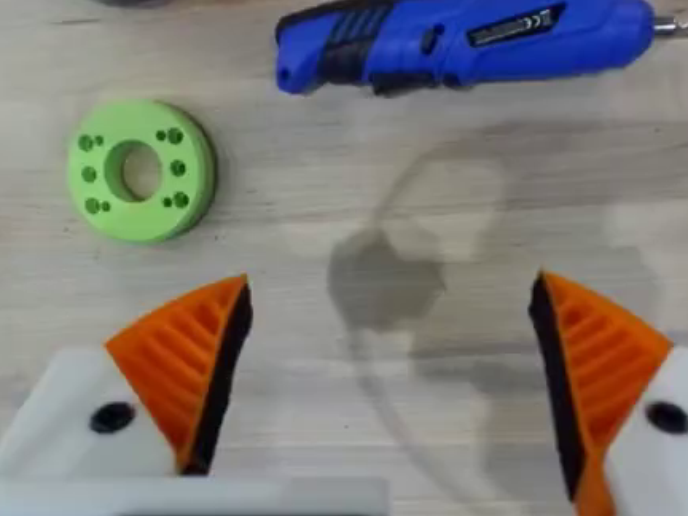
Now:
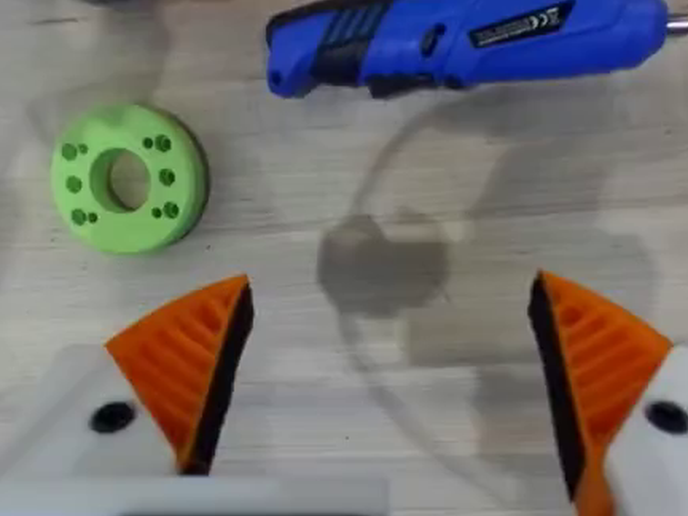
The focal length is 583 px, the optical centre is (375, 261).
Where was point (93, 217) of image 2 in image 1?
[106, 206]
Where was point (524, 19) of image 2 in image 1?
[519, 20]
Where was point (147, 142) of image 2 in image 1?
[160, 135]
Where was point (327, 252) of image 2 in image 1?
[330, 246]
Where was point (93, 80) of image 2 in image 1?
[111, 77]
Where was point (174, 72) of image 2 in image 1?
[188, 70]
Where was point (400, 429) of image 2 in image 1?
[398, 418]
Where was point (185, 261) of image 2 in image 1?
[193, 252]
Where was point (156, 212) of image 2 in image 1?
[167, 202]
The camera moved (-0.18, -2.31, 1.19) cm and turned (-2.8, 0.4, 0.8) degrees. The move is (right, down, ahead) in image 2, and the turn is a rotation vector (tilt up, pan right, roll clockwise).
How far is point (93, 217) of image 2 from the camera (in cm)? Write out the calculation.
Same point in image 1: (106, 206)
Lens distortion: small
With the camera's turn undone = (106, 206) rotated by (2.8, -0.4, -0.8) degrees = (99, 181)
Shift in y = 181 - 217 = -36 px
Pixels from centre = 181 - 261 = -80 px
Depth = (focal length × move down - pixels from centre × move ahead) / shift = (583 × (-2.31) - (-80) × 1.19) / (-36) = (-1346.73 - (-95.2)) / (-36) = -1251.53 / (-36) = 34.8 cm
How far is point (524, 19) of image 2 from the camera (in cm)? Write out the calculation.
Same point in image 1: (519, 20)
Lens distortion: small
With the camera's turn undone = (519, 20) rotated by (2.8, -0.4, -0.8) degrees = (514, -16)
Shift in y = -16 - 19 = -35 px
Pixels from centre = -16 - 261 = -277 px
Depth = (focal length × move down - pixels from centre × move ahead) / shift = (583 × (-2.31) - (-277) × 1.19) / (-35) = (-1346.73 - (-329.63)) / (-35) = -1017.1 / (-35) = 29.1 cm
